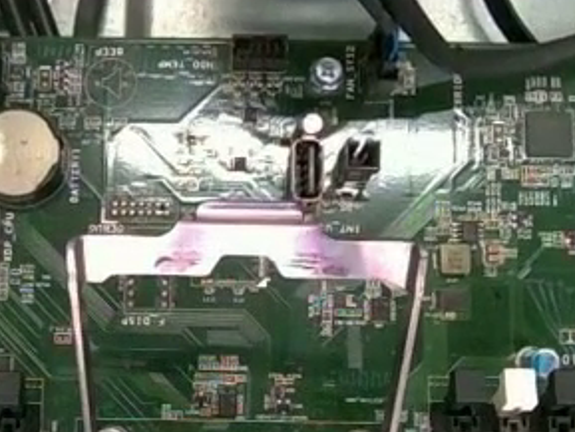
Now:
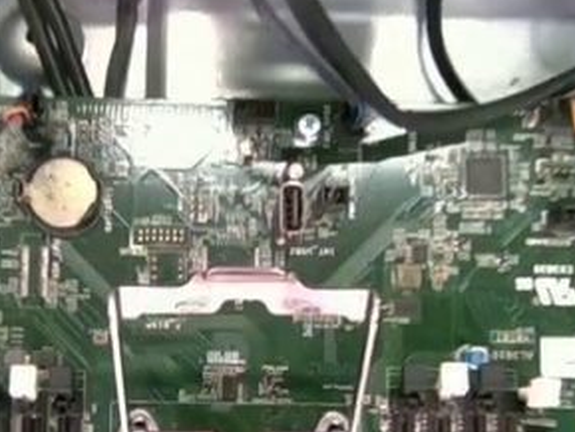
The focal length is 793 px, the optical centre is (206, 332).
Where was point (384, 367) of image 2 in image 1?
[425, 375]
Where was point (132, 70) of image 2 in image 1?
[109, 10]
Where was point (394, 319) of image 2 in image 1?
[437, 314]
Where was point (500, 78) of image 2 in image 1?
[564, 19]
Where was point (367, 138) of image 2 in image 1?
[401, 86]
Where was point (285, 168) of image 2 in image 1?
[298, 122]
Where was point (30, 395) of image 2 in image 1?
out of view
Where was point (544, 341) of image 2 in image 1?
out of view
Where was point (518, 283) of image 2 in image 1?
out of view
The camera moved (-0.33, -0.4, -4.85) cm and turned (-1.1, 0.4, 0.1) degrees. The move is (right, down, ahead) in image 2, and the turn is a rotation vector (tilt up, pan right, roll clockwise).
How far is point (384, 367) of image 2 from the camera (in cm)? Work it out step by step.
In image 1: (425, 375)
Lens distortion: small
With the camera's turn undone = (425, 375) rotated by (1.1, -0.4, -0.1) degrees = (419, 359)
Shift in x = 419 - 384 = 35 px
Pixels from centre = 419 - 206 = 213 px
Depth = (focal length * move right - pixels from centre * move ahead) / shift = (793 * (-0.33) - 213 * (-4.85)) / 35 = (-261.69 - (-1033.05)) / 35 = 771.36 / 35 = 22.0 cm
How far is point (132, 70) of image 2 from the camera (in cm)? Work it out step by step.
In image 1: (109, 10)
Lens distortion: small
With the camera's turn undone = (109, 10) rotated by (1.1, -0.4, -0.1) degrees = (102, -8)
Shift in y = -8 - 70 = -78 px
Pixels from centre = -8 - 332 = -340 px
Depth = (focal length * move down - pixels from centre * move ahead) / shift = (793 * (-0.4) - (-340) * (-4.85)) / (-78) = (-317.2 - 1649) / (-78) = -1966.2 / (-78) = 25.2 cm
